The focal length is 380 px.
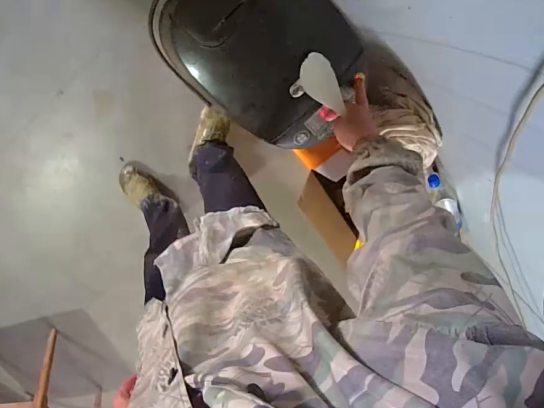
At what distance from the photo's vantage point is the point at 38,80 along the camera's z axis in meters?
0.86

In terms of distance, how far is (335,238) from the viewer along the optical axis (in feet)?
2.97

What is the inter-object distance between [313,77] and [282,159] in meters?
0.66

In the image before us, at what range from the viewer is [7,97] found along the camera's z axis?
0.83 meters

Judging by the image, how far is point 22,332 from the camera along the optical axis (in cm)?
132.4

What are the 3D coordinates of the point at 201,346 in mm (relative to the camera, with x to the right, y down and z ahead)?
(-69, 145, 363)

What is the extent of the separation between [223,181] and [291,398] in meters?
0.64

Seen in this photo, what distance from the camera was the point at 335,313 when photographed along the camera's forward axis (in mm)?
479

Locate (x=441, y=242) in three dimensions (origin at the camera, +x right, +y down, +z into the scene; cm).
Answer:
(14.5, 3.3, 30.2)

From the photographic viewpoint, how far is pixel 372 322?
28.1cm

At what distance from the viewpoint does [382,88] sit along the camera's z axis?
798 millimetres

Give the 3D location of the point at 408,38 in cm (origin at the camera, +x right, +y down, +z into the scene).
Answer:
(24.7, -28.7, 59.7)

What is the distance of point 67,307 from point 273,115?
0.99m

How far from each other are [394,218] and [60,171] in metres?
0.95

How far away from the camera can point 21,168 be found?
2.984 ft

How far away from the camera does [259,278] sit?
474 mm
